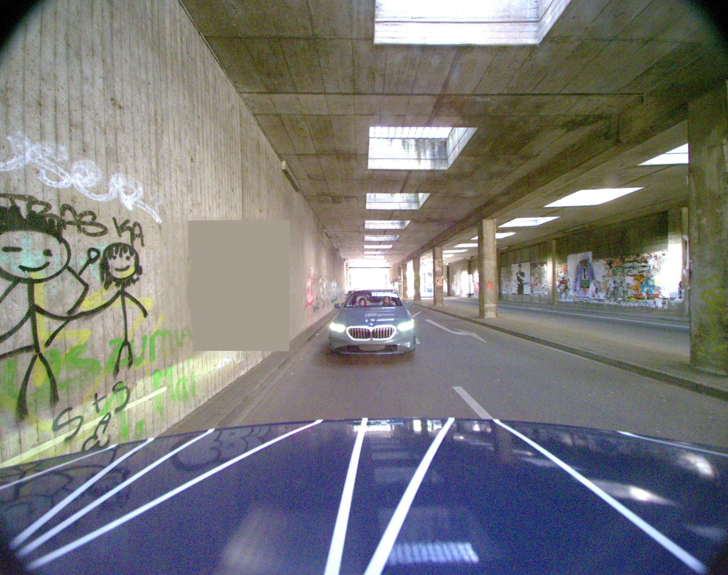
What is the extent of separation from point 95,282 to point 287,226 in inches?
222

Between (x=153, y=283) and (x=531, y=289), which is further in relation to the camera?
(x=531, y=289)

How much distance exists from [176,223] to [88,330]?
57.9 inches

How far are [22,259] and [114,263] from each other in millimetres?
640

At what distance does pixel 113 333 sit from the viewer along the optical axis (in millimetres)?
2202

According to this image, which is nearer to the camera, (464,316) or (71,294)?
(71,294)

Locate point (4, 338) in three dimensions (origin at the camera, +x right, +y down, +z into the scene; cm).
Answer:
(-213, 28, 151)

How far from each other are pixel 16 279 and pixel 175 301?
1.37 meters

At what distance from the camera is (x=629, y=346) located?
6.32m

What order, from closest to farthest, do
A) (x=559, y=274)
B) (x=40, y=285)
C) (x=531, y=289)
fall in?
1. (x=40, y=285)
2. (x=559, y=274)
3. (x=531, y=289)

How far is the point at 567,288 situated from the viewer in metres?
16.7

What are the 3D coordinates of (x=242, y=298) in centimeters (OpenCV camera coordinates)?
(-220, 15, 456)

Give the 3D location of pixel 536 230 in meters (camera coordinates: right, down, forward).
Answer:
(10.55, -3.69, 15.78)

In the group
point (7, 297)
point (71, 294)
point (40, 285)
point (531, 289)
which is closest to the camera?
point (7, 297)

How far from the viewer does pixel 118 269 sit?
2.21 m

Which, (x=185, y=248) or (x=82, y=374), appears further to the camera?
(x=185, y=248)

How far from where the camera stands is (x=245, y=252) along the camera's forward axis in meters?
4.59

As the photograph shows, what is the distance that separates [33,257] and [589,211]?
16487mm

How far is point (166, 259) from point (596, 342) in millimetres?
8863

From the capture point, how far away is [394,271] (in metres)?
39.8

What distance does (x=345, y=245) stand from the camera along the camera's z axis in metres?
20.3

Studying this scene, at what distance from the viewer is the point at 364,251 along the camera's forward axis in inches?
920

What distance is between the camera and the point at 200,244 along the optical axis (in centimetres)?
340
